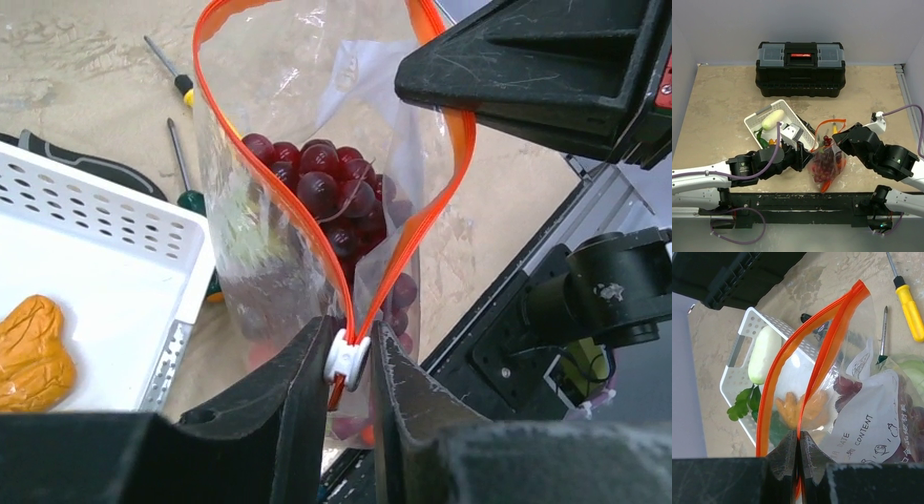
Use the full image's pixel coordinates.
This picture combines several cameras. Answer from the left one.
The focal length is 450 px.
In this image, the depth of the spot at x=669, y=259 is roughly 31.6 cm.
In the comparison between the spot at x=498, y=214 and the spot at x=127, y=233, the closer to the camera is the spot at x=127, y=233.
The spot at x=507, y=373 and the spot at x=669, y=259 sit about 16.6 cm from each other.
